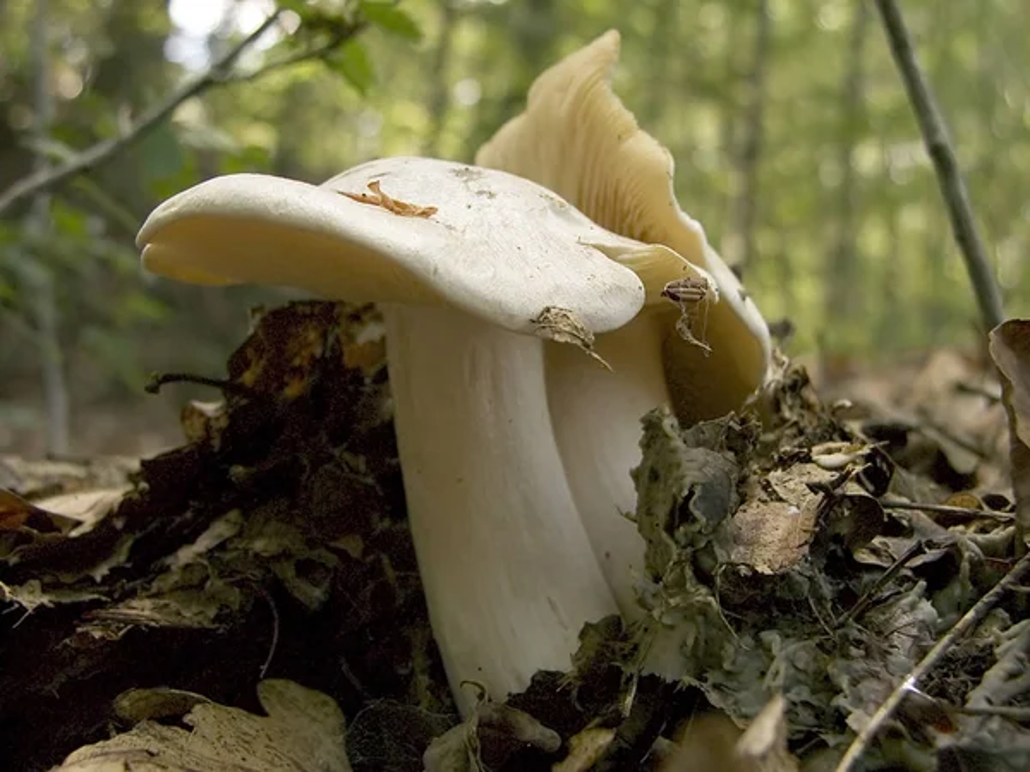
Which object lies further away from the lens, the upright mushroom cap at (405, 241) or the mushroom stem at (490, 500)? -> The mushroom stem.
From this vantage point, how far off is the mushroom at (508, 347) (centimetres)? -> 25.3 centimetres.
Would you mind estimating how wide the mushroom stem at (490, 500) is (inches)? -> 1.2 inches.
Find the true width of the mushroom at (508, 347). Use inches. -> 3.8 inches.
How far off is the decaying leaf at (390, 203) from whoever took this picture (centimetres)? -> 21.9 centimetres.
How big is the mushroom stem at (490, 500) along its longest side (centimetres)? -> 7.7 centimetres.
